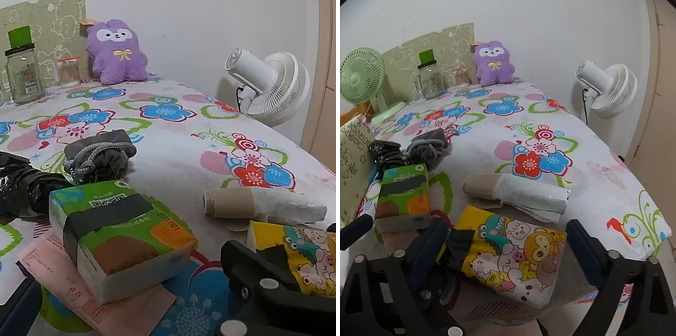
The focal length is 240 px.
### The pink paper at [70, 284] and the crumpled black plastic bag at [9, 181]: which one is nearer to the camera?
the pink paper

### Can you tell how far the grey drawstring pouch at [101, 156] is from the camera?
~0.16 metres

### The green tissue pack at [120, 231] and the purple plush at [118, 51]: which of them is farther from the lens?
the purple plush

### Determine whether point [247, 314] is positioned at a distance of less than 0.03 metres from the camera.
nope

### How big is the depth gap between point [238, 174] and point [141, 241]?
~0.11 metres

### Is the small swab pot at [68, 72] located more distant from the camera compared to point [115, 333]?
yep

